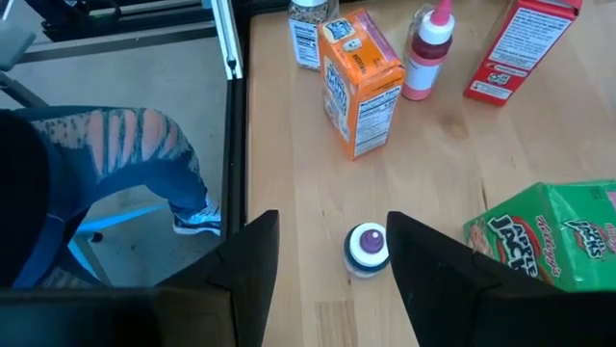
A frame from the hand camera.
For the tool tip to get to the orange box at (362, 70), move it 2.9 cm to the right, 4.5 cm up and 13.7 cm forward.
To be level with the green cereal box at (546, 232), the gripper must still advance 6.2 cm.
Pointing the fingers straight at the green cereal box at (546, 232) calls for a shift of 12.9 cm to the right and 4.1 cm down.
